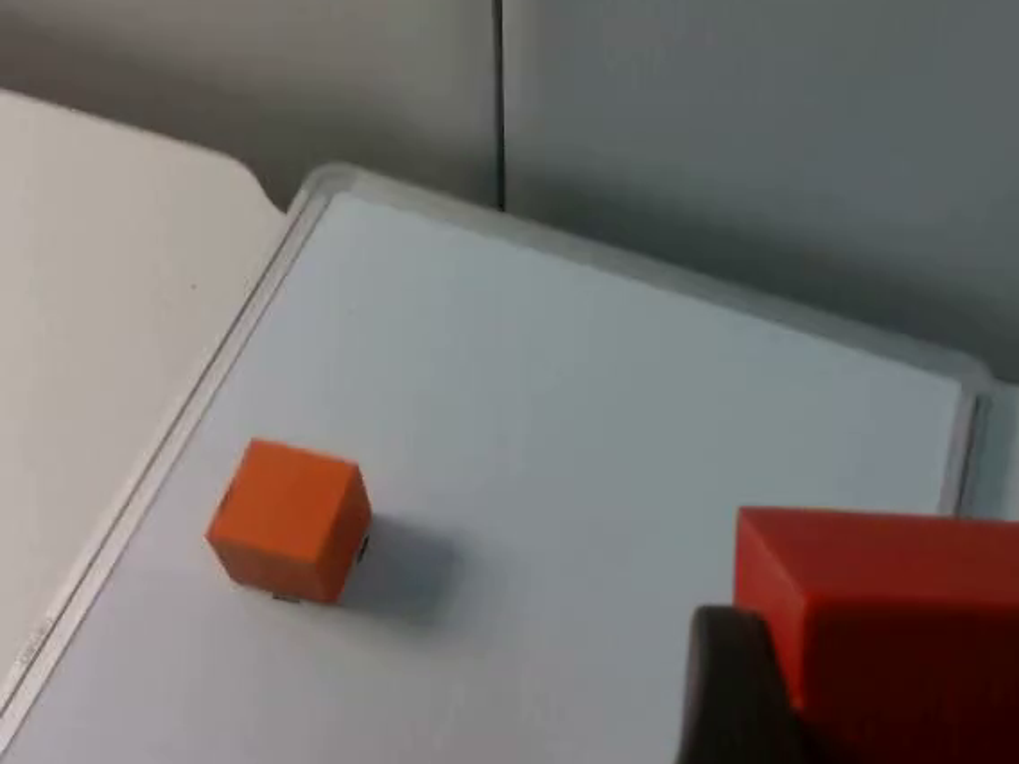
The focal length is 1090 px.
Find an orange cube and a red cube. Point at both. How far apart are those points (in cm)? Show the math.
Orange cube: at (287, 519), depth ≈ 47.2 cm
Red cube: at (953, 642), depth ≈ 9.6 cm
Offset across the image ≈ 15.9 cm
Depth offset = 47.2 − 9.6 = 37.6 cm
Total distance = √(offset across the image² + depth offset²) = √(15.9² + 37.6²) = 40.8 cm
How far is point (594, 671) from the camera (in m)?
0.500
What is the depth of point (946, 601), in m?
0.097
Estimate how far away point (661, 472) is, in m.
0.552
